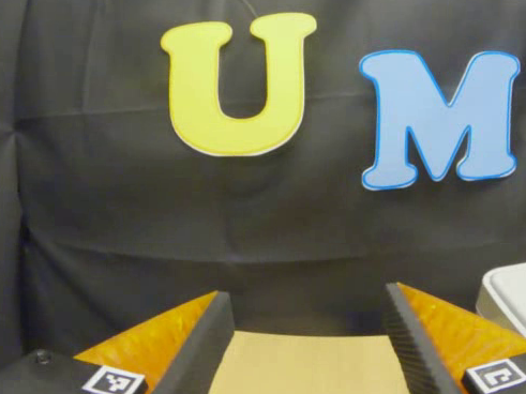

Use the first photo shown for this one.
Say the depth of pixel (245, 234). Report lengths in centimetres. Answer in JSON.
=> {"answer_cm": 74.9}
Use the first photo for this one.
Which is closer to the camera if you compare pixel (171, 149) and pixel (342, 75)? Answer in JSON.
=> {"answer": "pixel (342, 75)"}
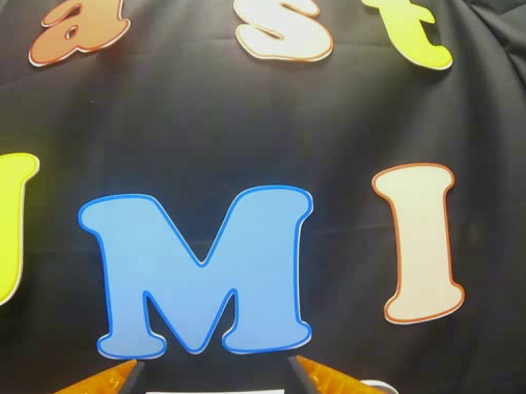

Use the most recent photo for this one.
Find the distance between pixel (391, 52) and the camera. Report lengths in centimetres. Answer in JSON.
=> {"answer_cm": 62.6}
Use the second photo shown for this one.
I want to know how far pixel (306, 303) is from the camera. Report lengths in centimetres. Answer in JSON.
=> {"answer_cm": 48.1}
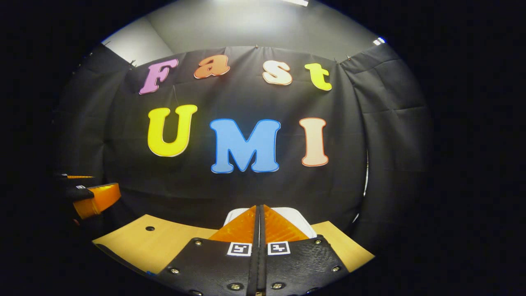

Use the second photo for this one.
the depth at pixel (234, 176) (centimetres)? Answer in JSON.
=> {"answer_cm": 51.0}
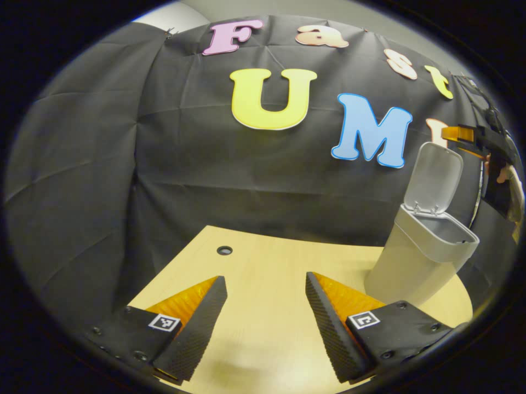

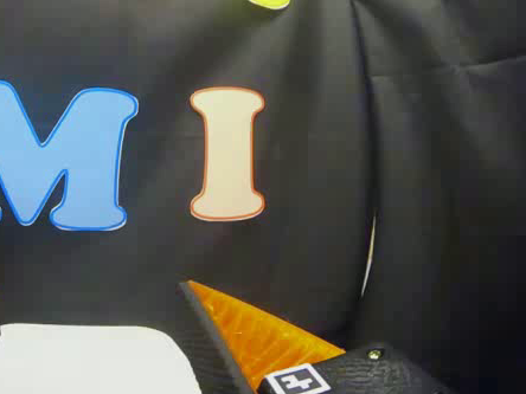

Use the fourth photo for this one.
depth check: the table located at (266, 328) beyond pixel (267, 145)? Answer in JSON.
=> {"answer": false}
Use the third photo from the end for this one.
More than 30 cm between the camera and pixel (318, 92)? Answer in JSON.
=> {"answer": true}
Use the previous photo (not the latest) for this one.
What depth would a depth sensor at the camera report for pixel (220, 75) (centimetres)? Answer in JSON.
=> {"answer_cm": 58.3}
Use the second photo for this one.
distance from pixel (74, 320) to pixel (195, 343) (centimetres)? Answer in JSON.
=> {"answer_cm": 19.5}
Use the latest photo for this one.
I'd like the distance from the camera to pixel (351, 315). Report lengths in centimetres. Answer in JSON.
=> {"answer_cm": 99.9}
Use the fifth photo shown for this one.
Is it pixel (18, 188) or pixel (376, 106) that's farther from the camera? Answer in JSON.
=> {"answer": "pixel (376, 106)"}
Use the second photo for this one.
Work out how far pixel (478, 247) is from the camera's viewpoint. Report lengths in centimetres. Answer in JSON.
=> {"answer_cm": 54.3}
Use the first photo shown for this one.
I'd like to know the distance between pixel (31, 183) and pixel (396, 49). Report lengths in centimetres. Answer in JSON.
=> {"answer_cm": 101.6}
